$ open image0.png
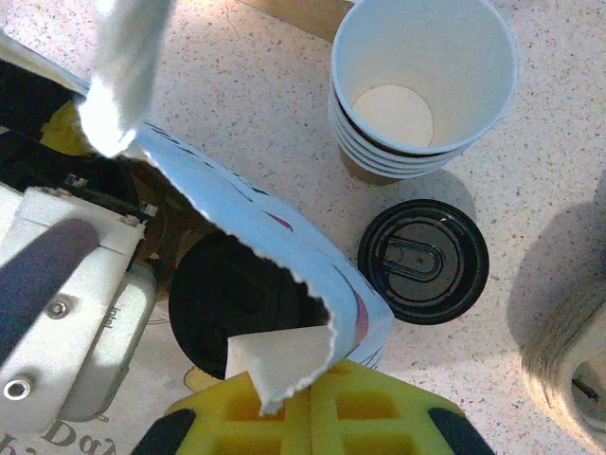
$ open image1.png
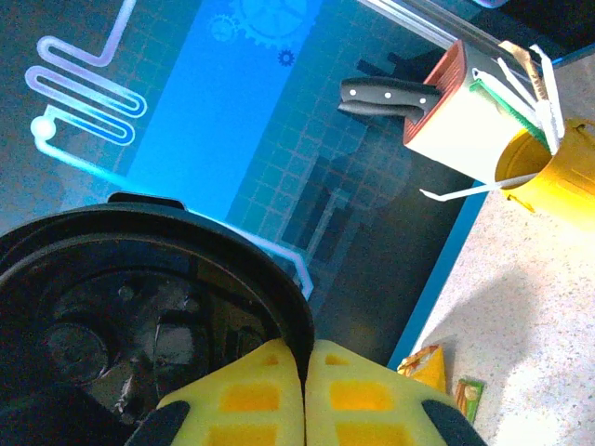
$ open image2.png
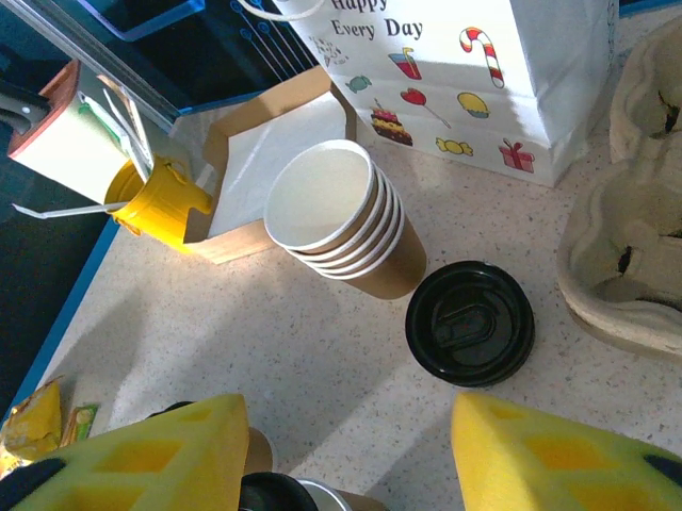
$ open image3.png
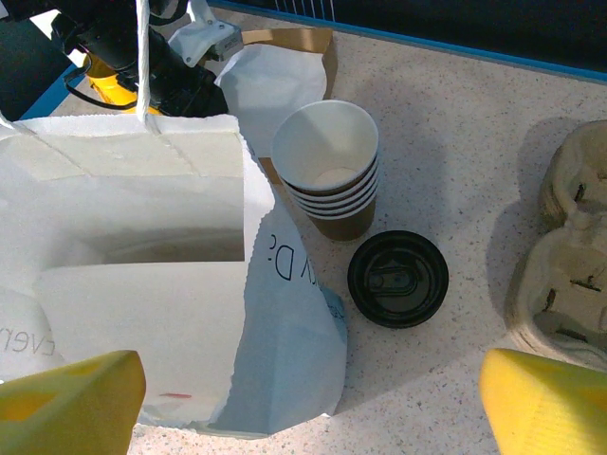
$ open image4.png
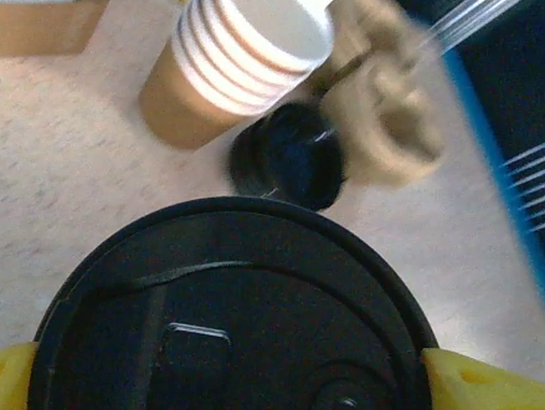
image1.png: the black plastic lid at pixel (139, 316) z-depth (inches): 3.8
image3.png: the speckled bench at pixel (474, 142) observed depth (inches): 16.8
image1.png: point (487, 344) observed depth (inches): 19.5
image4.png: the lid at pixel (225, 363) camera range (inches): 3.4
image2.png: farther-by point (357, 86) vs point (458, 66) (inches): 4.4
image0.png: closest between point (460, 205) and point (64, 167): point (64, 167)
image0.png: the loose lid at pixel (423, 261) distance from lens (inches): 11.0
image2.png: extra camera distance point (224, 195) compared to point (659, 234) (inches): 12.6
